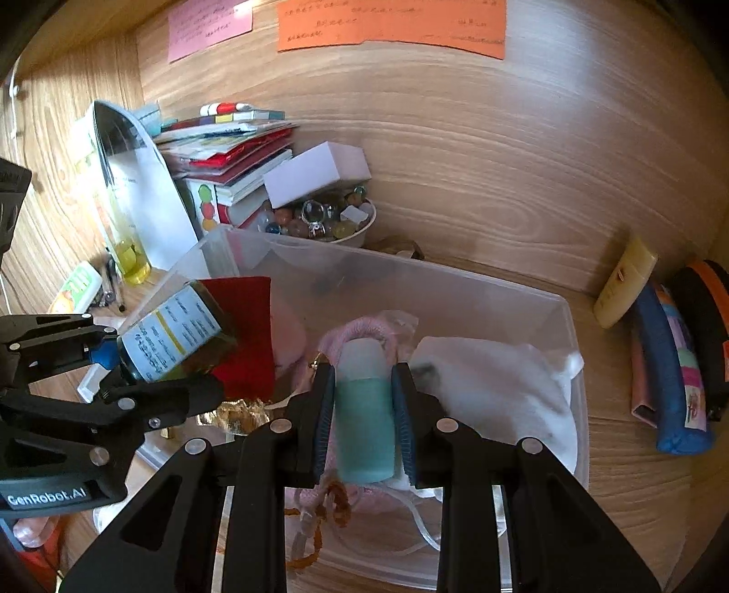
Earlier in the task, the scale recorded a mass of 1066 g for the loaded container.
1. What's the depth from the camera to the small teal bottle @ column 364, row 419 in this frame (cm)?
approx. 10.2 centimetres
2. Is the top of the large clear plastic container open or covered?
Open
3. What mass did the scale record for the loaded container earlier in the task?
1066 g
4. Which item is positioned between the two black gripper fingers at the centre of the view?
A teal bottle with a pale top
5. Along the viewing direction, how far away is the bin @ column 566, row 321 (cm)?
approx. 13.2 centimetres
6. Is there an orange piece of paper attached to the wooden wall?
Yes, an orange piece of paper is attached to the wall.
